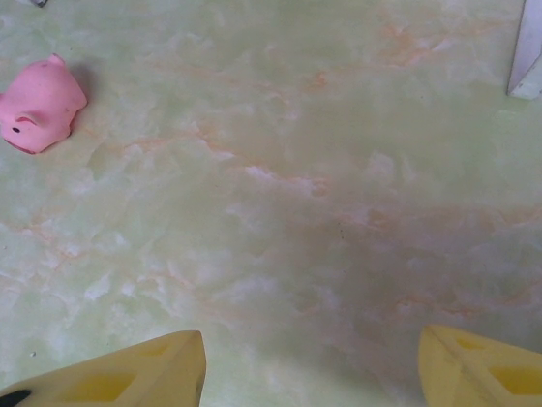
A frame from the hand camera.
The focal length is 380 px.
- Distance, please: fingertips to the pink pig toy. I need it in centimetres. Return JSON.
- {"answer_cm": 17.6}
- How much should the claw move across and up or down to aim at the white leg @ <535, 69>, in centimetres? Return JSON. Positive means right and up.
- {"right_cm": 9.8, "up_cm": 5.5}
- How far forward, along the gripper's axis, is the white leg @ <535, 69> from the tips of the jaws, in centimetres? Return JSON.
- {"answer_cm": 10.1}
